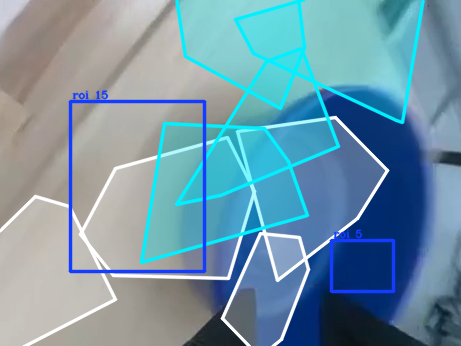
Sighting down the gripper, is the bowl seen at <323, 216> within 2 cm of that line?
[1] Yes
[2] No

[2] No

